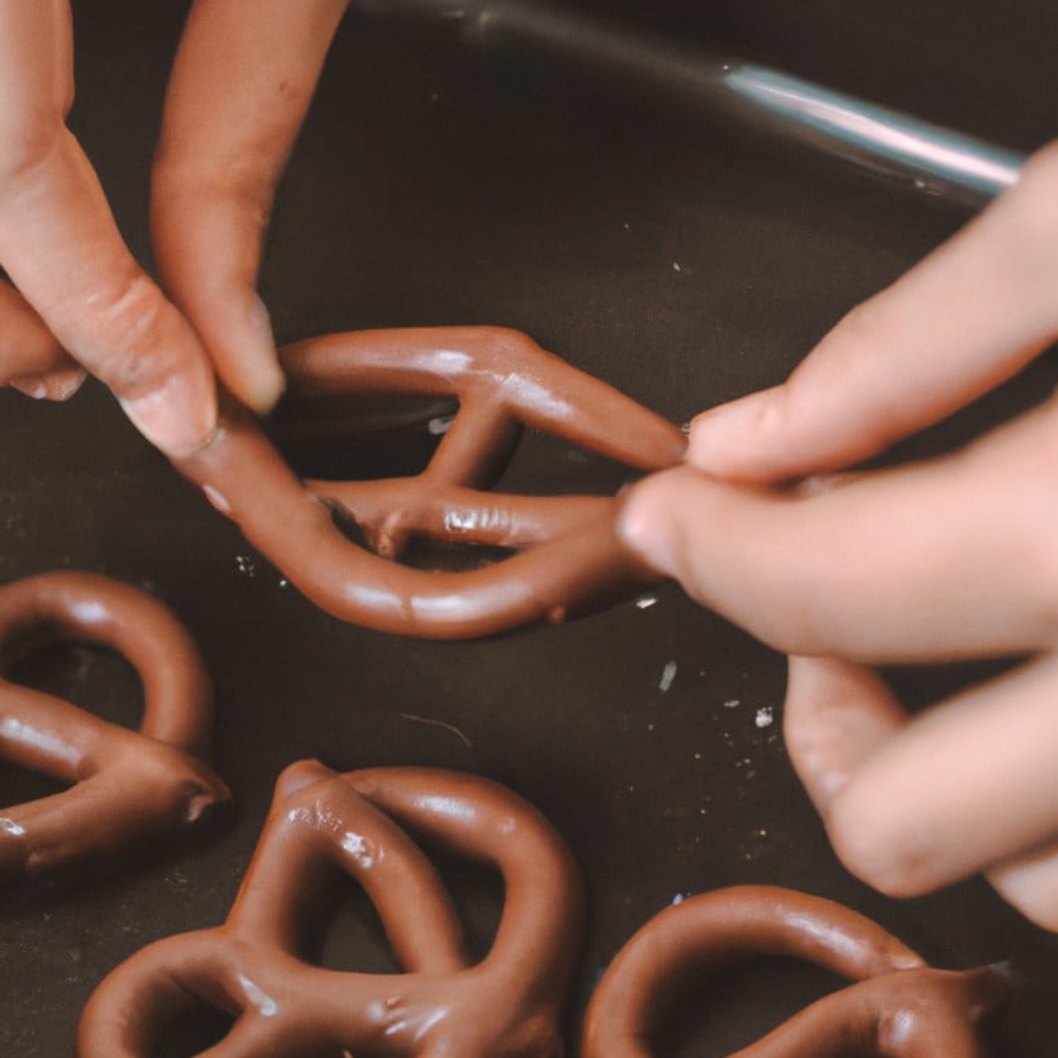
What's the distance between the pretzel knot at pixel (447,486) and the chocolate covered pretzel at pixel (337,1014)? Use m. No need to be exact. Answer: Approx. 0.07 m.
